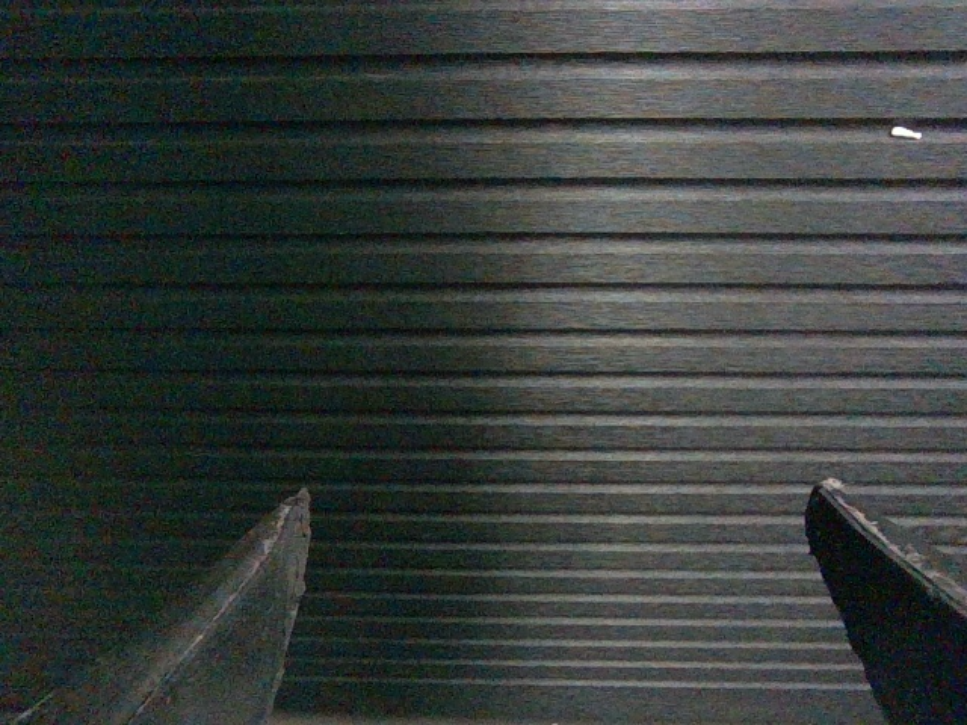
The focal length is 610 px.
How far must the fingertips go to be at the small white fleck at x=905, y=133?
9.2 inches
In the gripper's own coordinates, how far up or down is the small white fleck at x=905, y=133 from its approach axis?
up: 1.3 inches
